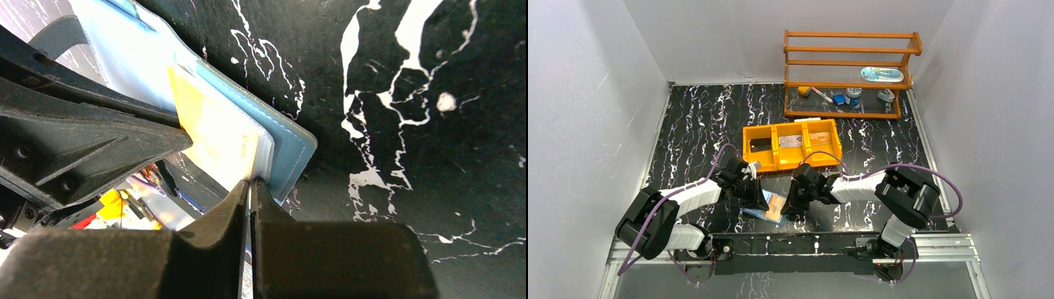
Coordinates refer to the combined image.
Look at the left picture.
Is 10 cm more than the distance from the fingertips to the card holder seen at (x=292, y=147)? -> yes
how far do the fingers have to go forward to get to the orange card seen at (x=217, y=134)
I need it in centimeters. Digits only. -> 1.3
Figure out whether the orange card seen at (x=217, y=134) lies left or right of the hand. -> left
